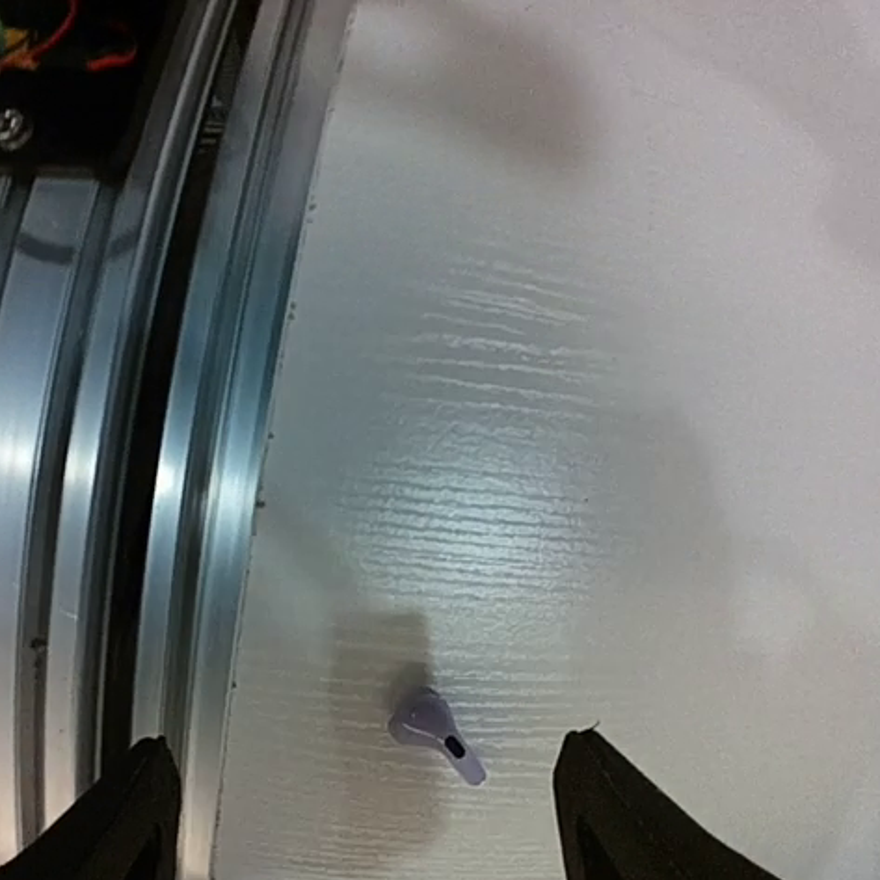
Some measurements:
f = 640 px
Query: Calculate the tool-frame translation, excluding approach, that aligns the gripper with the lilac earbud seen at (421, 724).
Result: Right: 1.5 cm, down: 4.4 cm.
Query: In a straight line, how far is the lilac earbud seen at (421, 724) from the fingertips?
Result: 6.6 cm.
